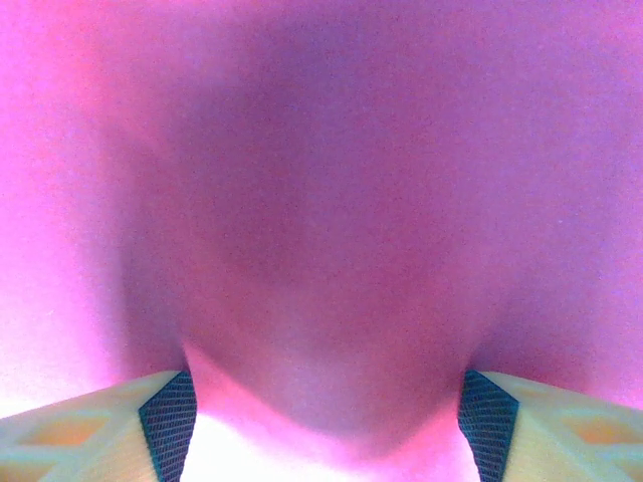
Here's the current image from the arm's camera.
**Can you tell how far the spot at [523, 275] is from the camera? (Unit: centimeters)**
approx. 8.4 cm

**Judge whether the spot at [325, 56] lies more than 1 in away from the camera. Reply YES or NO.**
YES

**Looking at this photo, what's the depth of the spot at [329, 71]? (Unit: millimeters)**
approx. 72 mm

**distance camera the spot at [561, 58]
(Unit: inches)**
approx. 2.8 in

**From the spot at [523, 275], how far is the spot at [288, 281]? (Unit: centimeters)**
approx. 5.0 cm

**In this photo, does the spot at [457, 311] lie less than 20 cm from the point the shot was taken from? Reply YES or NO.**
YES

